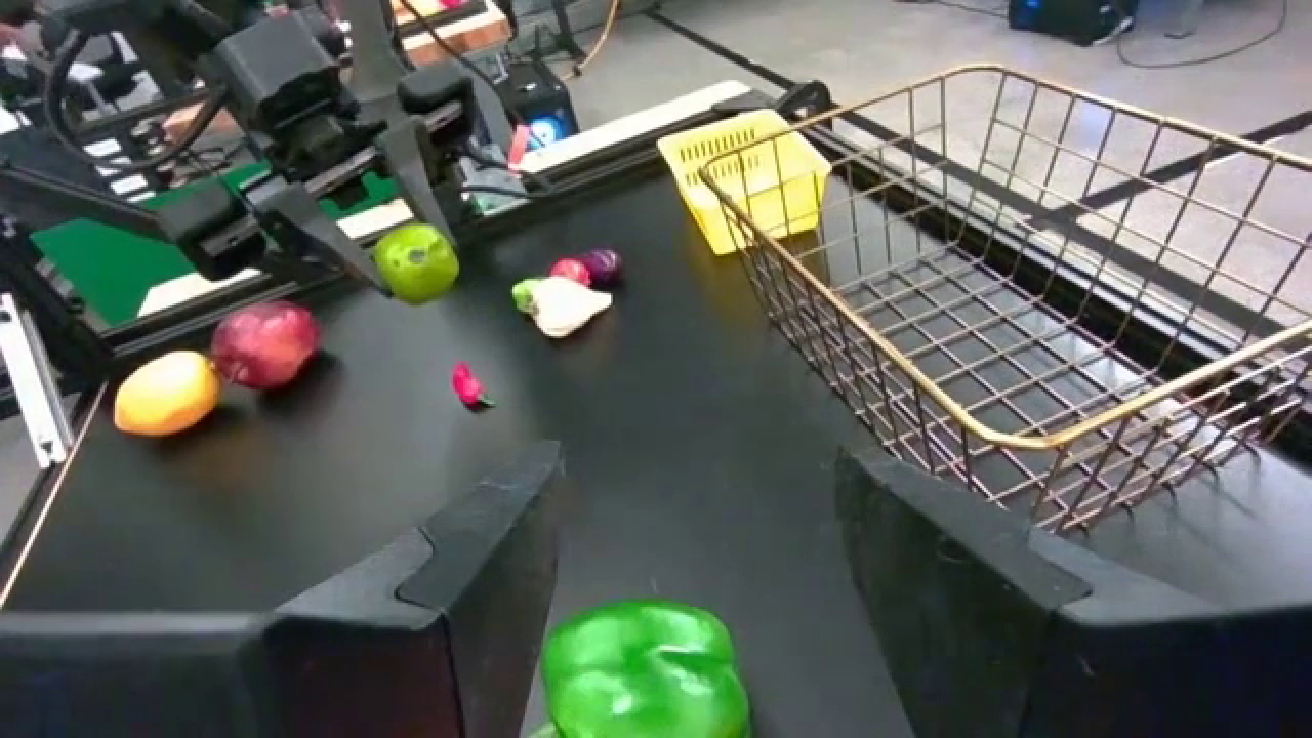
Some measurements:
How far would I have to move to get from the green pepper at (640, 673) to the red pepper at (466, 386) in a straight line?
[A] 0.298 m
[B] 0.525 m
[C] 0.927 m
[A]
The green lime at (417, 259) width?
[A] 0.017 m
[B] 0.026 m
[C] 0.039 m
[C]
Need the farther of the green lime at (417, 259) and the red pepper at (466, 386) from the camera.
[A] the green lime
[B] the red pepper
[B]
